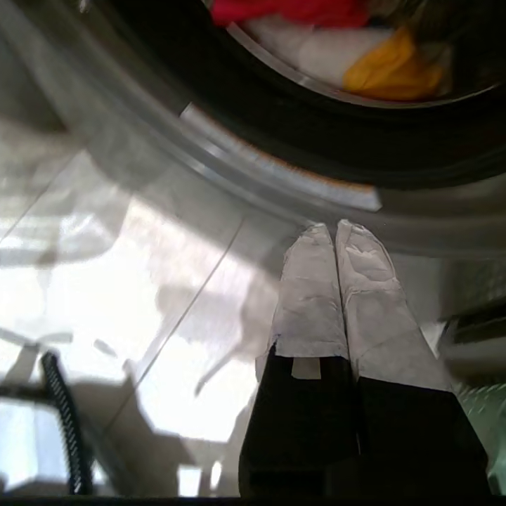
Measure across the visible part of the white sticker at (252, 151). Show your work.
Actual size ≈ 25.5 cm
Edge pixels: (180, 118), (379, 209)
Size in the image = sqrt((379 - 180)^2 + (209 - 118)^2) = 219 px
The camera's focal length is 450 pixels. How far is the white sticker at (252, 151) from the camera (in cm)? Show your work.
Distance from the camera = focal length * actual size / size in the image = 450 * 25.5 / 219 = 52.4 cm
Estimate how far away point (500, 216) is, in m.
0.408
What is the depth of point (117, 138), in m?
0.613
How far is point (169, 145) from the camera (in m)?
0.545
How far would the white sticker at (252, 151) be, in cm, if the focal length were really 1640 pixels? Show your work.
Distance from the camera = focal length * actual size / size in the image = 1640 * 25.5 / 219 = 191.0 cm
